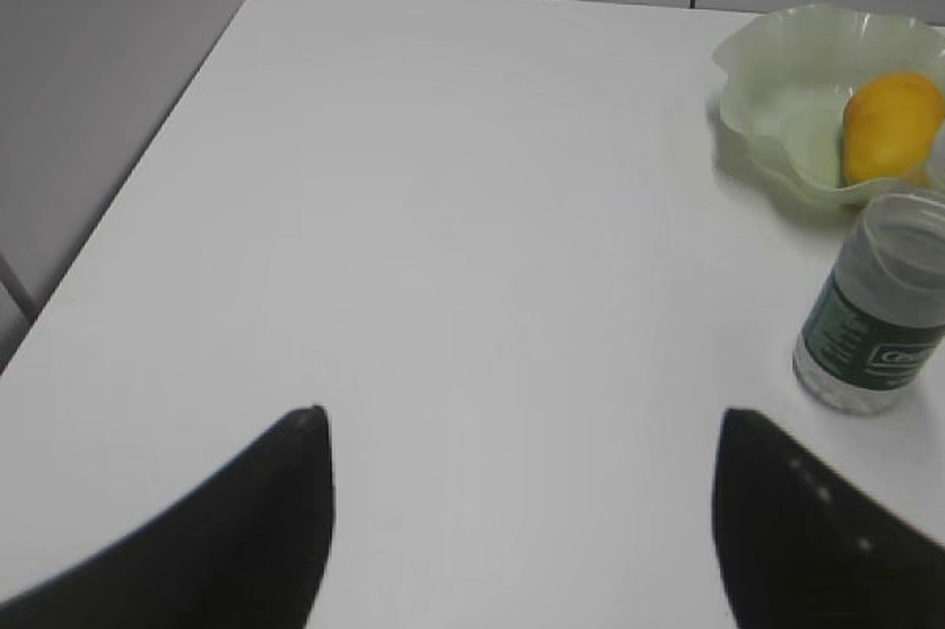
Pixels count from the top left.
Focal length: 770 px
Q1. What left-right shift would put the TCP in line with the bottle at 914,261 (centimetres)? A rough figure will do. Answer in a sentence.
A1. Relative to the jaws, the side-to-side position of the bottle at 914,261 is 17 cm to the right.

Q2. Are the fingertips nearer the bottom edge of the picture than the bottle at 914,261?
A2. Yes.

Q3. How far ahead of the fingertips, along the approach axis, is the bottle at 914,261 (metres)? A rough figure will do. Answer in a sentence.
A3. Looking down the gripper's axis, the fingertips are behind the bottle at 914,261 by 0.21 m.

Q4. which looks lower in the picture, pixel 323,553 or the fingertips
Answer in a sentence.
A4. In the picture, pixel 323,553 appears lower than the fingertips.

